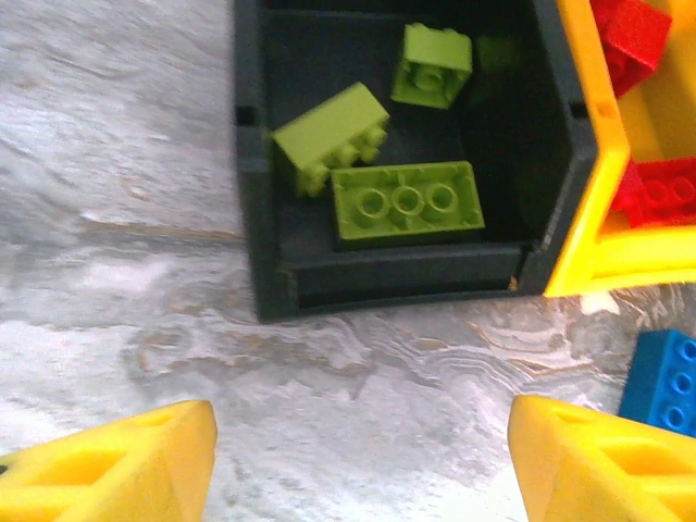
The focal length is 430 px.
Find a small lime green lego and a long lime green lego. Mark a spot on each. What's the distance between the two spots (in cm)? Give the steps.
Small lime green lego: pixel (436, 65), depth ≈ 19.7 cm
Long lime green lego: pixel (342, 131), depth ≈ 18.0 cm
Difference across the image ≈ 5.7 cm
Depth difference = 19.7 - 18.0 = 1.7 cm
Straight-line distance = sqrt(difference across the image^2 + depth difference^2) = sqrt(5.7^2 + 1.7^2) = 5.9 cm
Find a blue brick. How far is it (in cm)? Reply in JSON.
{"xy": [658, 399], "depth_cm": 18.9}
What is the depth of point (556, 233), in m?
0.16
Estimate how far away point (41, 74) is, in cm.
20.3
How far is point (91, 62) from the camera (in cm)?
20.8
